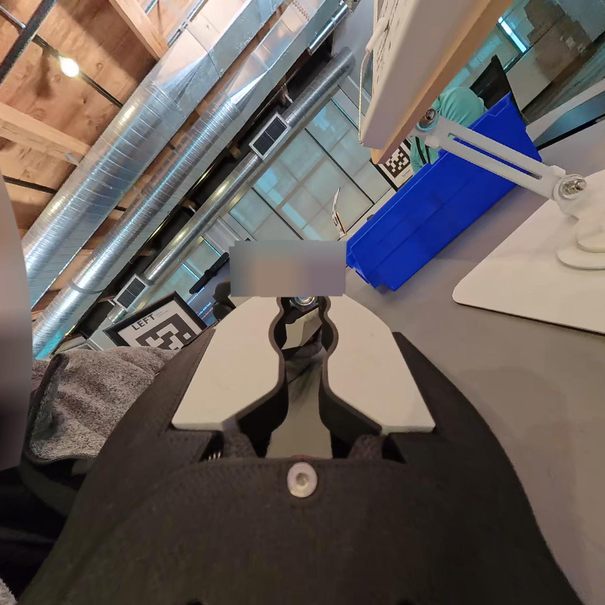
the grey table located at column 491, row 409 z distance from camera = 145 mm
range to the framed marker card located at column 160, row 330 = 832 mm
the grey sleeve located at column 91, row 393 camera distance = 323 mm
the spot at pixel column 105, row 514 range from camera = 48 mm
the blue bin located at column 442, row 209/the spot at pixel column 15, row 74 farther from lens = the spot at pixel column 15, row 74
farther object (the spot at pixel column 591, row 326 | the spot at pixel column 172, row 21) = the spot at pixel column 172, row 21
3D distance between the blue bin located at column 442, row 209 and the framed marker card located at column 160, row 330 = 844 mm
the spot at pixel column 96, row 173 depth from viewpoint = 2451 mm
